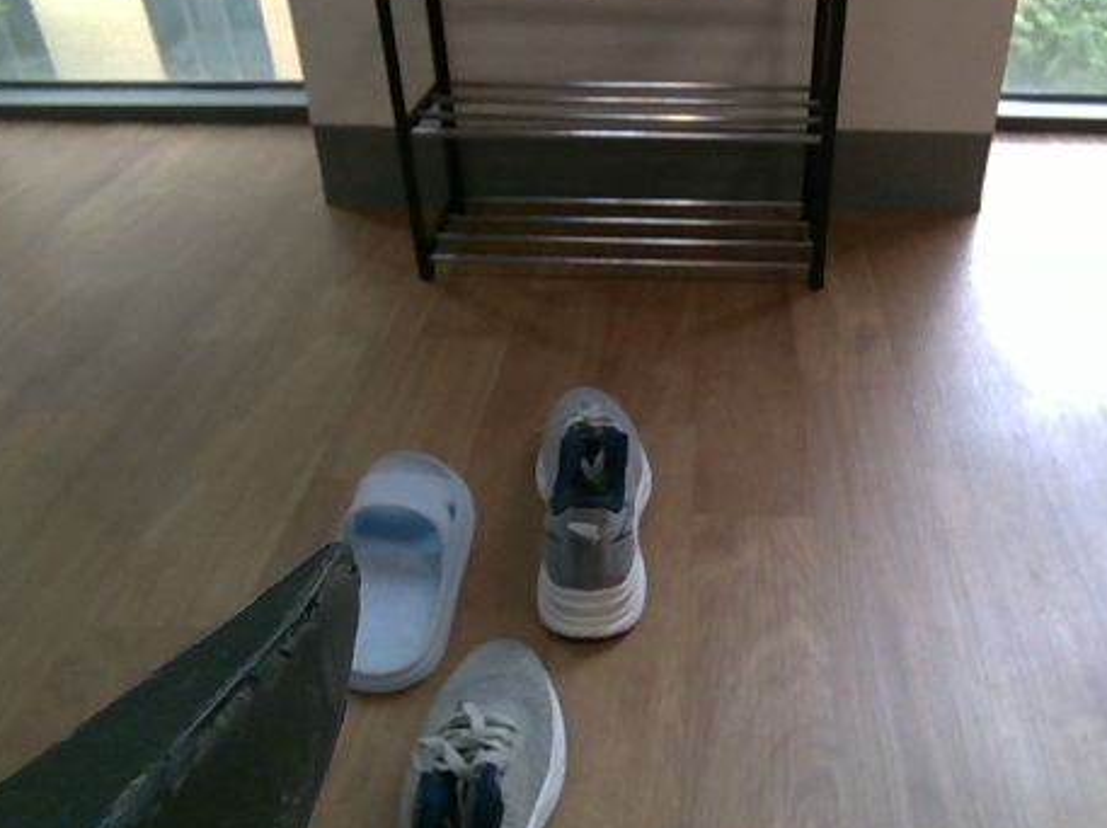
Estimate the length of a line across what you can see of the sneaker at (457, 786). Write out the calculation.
Real size: about 8.8 cm
Opposite edges: (405, 779), (553, 801)
Size in pixels = sqrt((553 - 405)^2 + (801 - 779)^2) = 150 px
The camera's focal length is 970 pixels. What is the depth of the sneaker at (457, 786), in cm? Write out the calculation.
Depth = focal length * real size / size in pixels = 970 * 8.8 / 150 = 56.9 cm
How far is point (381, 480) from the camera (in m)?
0.784
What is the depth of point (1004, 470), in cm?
90.9
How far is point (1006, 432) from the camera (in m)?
0.962
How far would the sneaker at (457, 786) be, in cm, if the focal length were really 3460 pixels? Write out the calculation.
Depth = focal length * real size / size in pixels = 3460 * 8.8 / 150 = 203.0 cm
